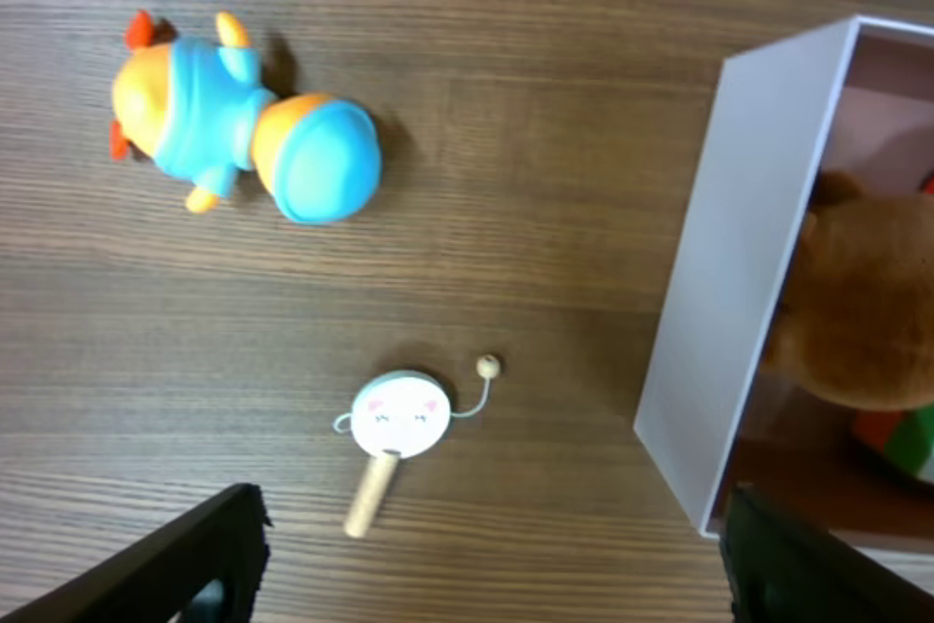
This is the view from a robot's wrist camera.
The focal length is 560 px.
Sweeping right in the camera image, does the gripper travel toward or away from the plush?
Toward.

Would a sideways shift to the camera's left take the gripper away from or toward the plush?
Away from.

